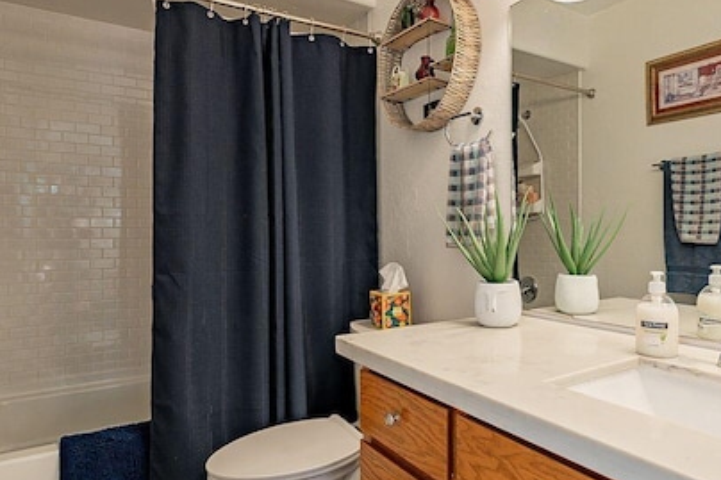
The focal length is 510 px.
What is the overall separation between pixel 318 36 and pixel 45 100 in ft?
4.86

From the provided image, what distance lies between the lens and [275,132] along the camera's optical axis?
198 centimetres

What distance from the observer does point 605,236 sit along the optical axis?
1.33m

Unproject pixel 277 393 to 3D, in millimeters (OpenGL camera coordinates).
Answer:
(-301, -582, -1990)

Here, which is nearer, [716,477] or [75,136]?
[716,477]

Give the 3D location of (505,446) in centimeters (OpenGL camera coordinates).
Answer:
(23, -33, -78)

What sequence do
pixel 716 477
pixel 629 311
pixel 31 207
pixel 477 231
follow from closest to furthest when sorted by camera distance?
1. pixel 716 477
2. pixel 629 311
3. pixel 477 231
4. pixel 31 207

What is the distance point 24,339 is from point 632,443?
2.84 meters

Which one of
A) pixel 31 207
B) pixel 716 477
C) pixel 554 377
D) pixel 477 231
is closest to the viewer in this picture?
pixel 716 477

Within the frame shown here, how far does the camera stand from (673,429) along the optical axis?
2.07 feet

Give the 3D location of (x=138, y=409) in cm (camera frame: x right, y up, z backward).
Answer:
(-110, -85, -274)

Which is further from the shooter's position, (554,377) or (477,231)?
(477,231)

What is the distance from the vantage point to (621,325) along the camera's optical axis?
1240 mm

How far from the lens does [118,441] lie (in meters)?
1.89

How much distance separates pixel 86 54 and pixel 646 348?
2909 mm

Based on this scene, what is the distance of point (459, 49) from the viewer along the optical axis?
5.56 ft

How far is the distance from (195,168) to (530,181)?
1.16 m

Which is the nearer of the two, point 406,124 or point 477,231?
point 477,231

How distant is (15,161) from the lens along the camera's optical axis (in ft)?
8.75

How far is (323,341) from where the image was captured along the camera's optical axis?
211 cm

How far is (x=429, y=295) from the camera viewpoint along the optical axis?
199 centimetres

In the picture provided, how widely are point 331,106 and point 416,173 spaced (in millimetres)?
452

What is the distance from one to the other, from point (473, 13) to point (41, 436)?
2649mm
